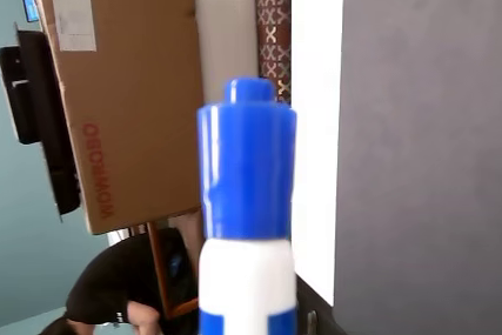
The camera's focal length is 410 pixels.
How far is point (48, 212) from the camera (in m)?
2.977
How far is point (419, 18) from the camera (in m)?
0.279
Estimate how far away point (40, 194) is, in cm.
291.7
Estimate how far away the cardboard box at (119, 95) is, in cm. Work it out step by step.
True size: about 21.0 cm
Opposite edges: (64, 108), (200, 77)
Size in pixels = sqrt((200 - 64)^2 + (108 - 77)^2) = 139 px
Depth = focal length * true size / size in pixels = 410 * 21.0 / 139 = 61.9 cm
